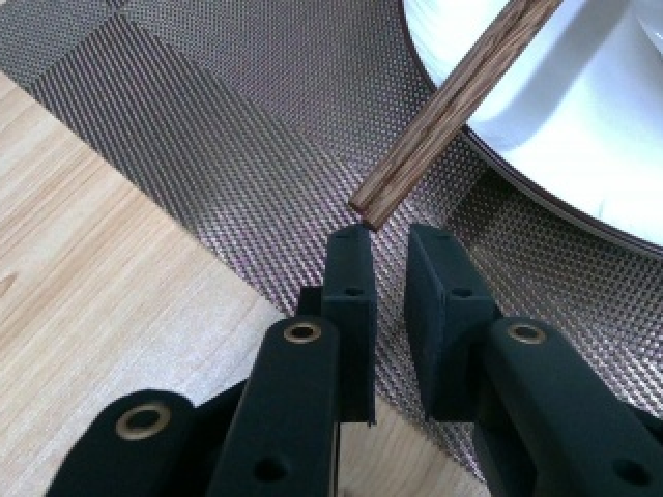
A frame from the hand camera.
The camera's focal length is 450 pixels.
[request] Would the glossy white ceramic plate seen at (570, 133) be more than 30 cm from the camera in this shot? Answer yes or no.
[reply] No.
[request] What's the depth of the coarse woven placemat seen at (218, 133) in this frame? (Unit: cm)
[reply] Depth: 16.0 cm.
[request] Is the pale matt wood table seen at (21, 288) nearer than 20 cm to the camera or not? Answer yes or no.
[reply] Yes.
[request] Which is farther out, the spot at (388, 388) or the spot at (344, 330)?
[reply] The spot at (388, 388) sits farther back.
